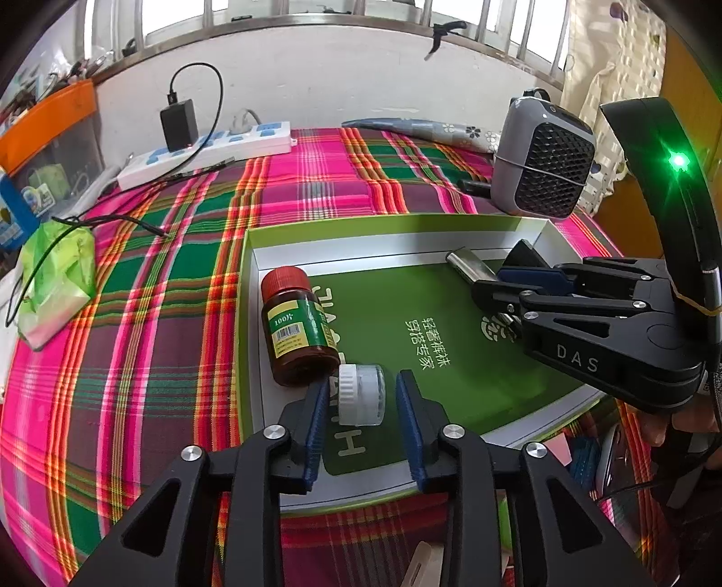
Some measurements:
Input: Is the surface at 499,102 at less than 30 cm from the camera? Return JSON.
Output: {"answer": false}
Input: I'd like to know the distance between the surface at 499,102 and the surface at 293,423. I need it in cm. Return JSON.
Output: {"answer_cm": 75.6}
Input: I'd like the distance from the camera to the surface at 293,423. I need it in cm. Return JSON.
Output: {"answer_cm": 8.5}
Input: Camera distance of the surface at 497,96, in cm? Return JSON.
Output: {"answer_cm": 46.4}
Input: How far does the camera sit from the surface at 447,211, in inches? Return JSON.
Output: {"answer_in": 9.5}
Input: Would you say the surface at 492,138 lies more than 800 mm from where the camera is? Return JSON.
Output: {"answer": false}
